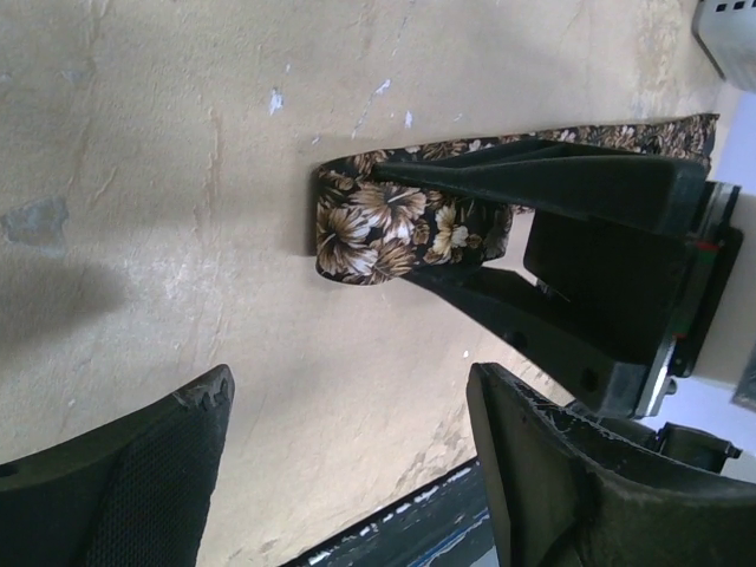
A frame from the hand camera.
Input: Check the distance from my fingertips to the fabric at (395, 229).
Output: ~2.6 inches
